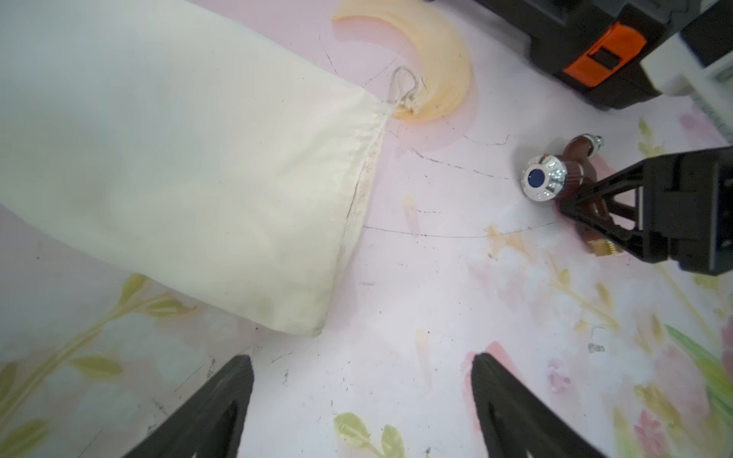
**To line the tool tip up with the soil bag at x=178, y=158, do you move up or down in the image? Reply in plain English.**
Shift up, then it points at the soil bag.

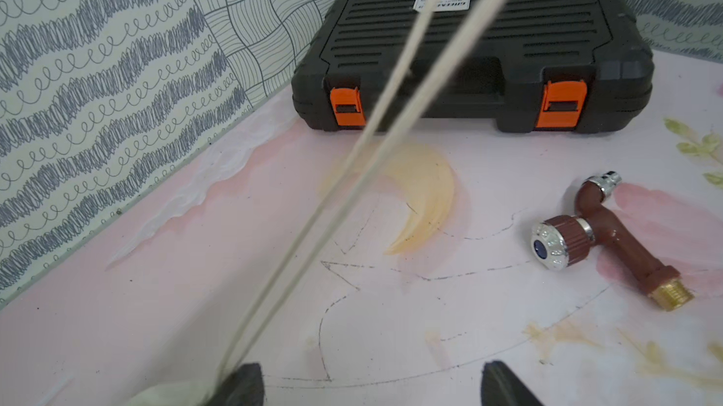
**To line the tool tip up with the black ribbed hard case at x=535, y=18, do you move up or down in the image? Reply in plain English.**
Shift up, then it points at the black ribbed hard case at x=535, y=18.

